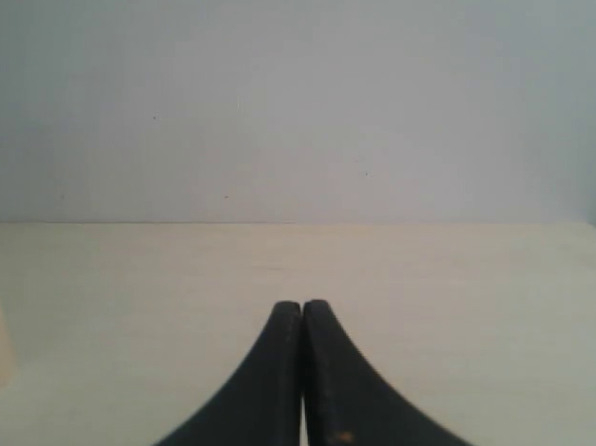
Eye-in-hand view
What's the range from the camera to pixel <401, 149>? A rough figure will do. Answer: I'd estimate 67 centimeters.
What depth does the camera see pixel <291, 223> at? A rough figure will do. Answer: Maybe 72 centimeters.
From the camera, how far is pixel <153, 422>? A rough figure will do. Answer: Maybe 38 centimeters.
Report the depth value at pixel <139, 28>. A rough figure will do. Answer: 59 centimeters.
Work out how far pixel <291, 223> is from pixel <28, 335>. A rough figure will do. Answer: roughly 38 centimeters
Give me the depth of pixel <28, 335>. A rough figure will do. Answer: 47 centimeters.
